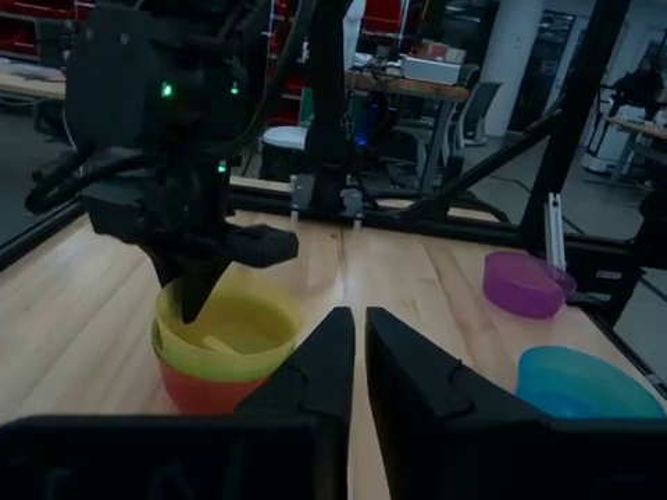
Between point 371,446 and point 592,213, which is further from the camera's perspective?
point 592,213

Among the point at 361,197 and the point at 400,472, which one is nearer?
the point at 400,472

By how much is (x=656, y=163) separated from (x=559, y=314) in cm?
497.5

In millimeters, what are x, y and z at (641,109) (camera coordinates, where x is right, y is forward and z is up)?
(3222, 4735, 1477)

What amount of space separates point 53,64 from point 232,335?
2.666m

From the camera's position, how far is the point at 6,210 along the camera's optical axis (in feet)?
8.289

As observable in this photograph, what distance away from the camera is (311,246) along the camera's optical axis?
2.199ft

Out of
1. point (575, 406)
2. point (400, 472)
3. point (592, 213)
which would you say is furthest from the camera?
point (592, 213)

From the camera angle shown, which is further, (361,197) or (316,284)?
(361,197)

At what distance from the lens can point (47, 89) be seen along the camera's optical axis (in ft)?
6.167

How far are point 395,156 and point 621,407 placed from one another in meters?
2.870

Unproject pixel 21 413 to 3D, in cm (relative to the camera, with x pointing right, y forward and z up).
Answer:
(-22.9, 32.1, -12.0)

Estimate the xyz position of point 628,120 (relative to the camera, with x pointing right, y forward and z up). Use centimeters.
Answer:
(302.9, 463.9, 133.3)

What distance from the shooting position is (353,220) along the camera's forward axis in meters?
0.764

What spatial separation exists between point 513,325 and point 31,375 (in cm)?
50.7

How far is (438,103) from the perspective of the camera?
254.9cm

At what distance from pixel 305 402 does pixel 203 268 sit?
0.287 metres

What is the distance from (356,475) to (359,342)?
0.165m

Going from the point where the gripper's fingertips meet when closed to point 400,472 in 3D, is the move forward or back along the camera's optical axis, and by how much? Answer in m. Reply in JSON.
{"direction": "back", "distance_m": 0.031}

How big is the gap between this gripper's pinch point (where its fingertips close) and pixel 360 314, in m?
0.417

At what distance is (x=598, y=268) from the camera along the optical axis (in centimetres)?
79.9

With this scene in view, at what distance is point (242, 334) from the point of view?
0.393 metres

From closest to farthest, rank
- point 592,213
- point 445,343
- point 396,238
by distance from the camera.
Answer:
point 445,343 → point 396,238 → point 592,213

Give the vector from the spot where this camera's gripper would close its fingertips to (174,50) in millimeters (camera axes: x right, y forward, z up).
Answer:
(-99, 145, 134)

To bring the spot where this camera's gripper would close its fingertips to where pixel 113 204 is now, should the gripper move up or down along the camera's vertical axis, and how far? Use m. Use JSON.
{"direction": "up", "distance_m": 0.048}

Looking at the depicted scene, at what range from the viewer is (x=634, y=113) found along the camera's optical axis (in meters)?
4.747

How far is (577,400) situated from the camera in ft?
1.409
